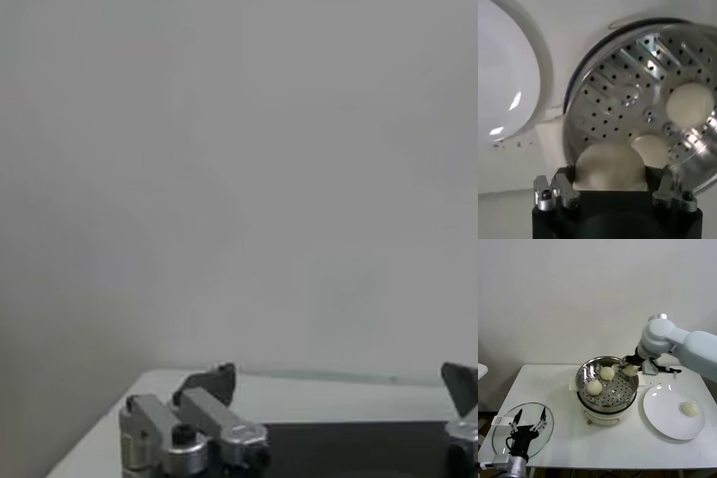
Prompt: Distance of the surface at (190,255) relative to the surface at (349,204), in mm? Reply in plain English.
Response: The surface at (349,204) and the surface at (190,255) sit about 225 mm from each other.

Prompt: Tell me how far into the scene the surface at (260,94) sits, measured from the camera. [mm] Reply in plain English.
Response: The camera depth at the surface at (260,94) is 660 mm.

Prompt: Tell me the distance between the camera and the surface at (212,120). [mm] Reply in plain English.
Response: The distance from the camera to the surface at (212,120) is 682 mm.

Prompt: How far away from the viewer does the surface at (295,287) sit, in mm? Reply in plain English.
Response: The distance between the lens and the surface at (295,287) is 699 mm.

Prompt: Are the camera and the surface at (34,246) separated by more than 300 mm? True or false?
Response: True.

